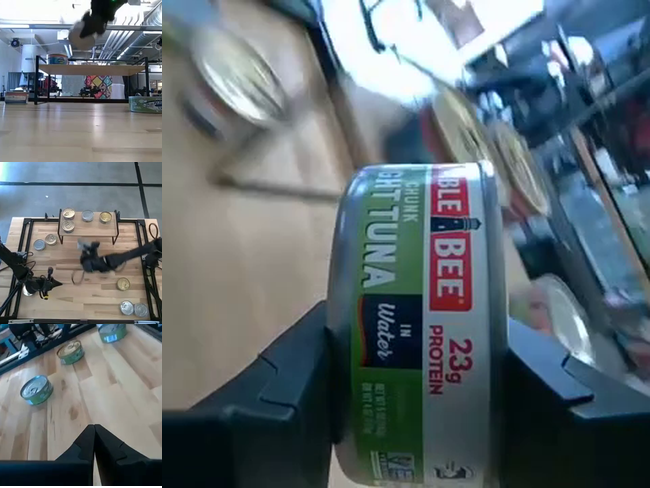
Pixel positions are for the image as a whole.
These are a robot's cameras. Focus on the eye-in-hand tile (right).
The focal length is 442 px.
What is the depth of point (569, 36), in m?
3.457
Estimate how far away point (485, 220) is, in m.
0.086
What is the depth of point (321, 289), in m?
0.402
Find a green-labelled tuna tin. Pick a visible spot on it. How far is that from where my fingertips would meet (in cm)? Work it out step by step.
Where the fingertips would meet: at (408, 321), depth ≈ 10.9 cm
Green-labelled tuna tin: at (418, 340), depth ≈ 8.0 cm
Ahead = object depth - fingertip depth = 8.0 - 10.9 = -2.9 cm
Right of the fingertips ≈ -0.1 cm
Down from the fingertips ≈ -0.1 cm
Straight-line distance = √(ahead² + right² + down²) = √((-2.9)² + (-0.1)² + (-0.1)²) = 2.9 cm
